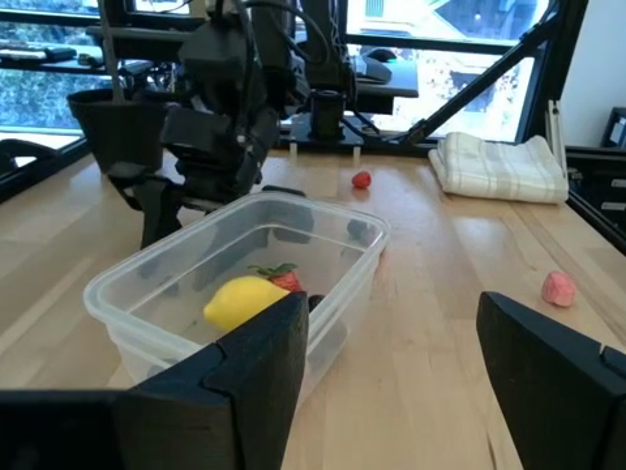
From where this photo was taken, how far away is pixel (67, 240)?
[a] 0.100 m
[b] 0.265 m
[c] 0.162 m
[d] 0.433 m
d

Depth estimate for pixel (91, 59), please.
[a] 2.548 m
[b] 1.590 m
[c] 0.992 m
[d] 4.083 m
b

What is the distance between the camera and pixel (184, 324)?
[a] 0.550 m
[b] 0.170 m
[c] 0.987 m
[d] 0.306 m
d

From where this photo was taken, how far away is pixel (513, 289)?
[a] 0.374 m
[b] 0.192 m
a

Which is farther away in this picture, pixel (99, 106) or pixel (30, 230)?
[a] pixel (30, 230)
[b] pixel (99, 106)
b

Estimate depth: pixel (477, 243).
[a] 0.123 m
[b] 0.064 m
[c] 0.235 m
[d] 0.449 m
d

